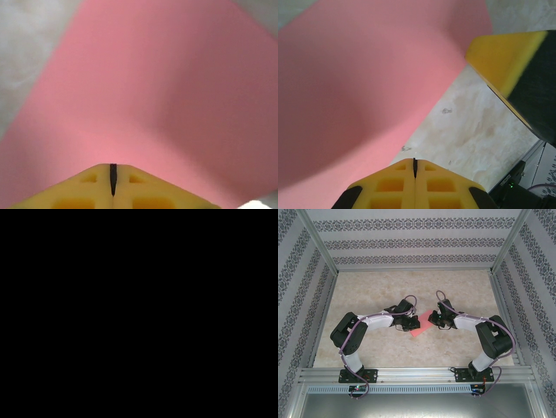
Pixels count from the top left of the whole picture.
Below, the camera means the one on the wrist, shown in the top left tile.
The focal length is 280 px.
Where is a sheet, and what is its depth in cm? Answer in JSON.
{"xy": [169, 78], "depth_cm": 10.4}
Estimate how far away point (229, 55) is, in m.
0.090
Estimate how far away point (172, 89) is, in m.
0.104
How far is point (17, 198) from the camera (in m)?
0.185
